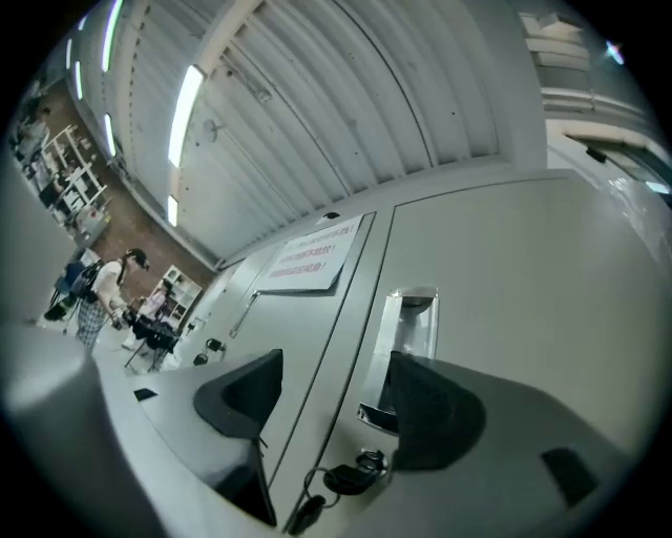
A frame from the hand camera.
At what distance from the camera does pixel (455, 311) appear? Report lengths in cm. 9.8 centimeters.
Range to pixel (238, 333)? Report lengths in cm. 25.7 centimeters.
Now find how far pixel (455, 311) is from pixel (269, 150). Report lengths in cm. roughly 180.3 centimeters
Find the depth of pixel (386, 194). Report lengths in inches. Around 42.7 inches.
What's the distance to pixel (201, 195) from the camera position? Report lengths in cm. It's about 211.2 centimeters away.
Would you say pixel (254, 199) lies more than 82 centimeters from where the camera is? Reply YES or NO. YES
